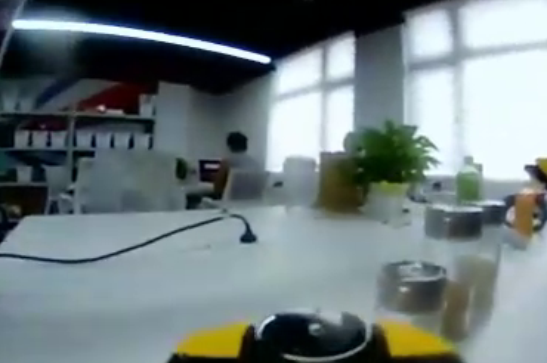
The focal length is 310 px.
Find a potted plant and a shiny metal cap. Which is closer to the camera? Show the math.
Potted plant: at (393, 157), depth: about 107.6 cm
Shiny metal cap: at (457, 223), depth: about 23.7 cm
Compare the depths: 23.7 < 107.6
Answer: shiny metal cap
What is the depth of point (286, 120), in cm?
439.6
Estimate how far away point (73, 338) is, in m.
0.18
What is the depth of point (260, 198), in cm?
291.3
